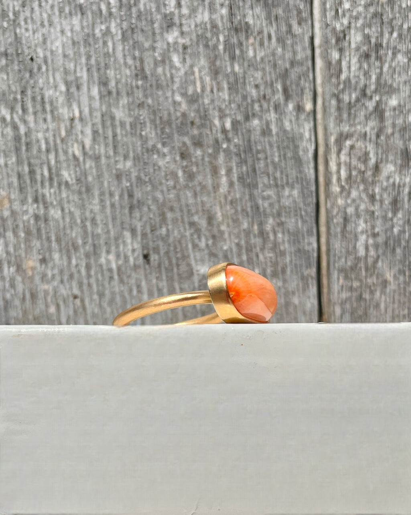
Prompt: What does the orange coral cabochon stone measure lengthwise?
Response: I'd guess 11mm.

Prompt: Guess how far the orange coral cabochon stone is from the lens.
Response: 106mm or so.

Prompt: What is the real-world size of the ring at its longest?
Response: I'd guess 27mm.

Prompt: Measure the straight-line distance from the ring at pixel column 224, row 298 to the orange coral cabochon stone at pixel column 251, row 293.
Response: My estimate is 5mm.

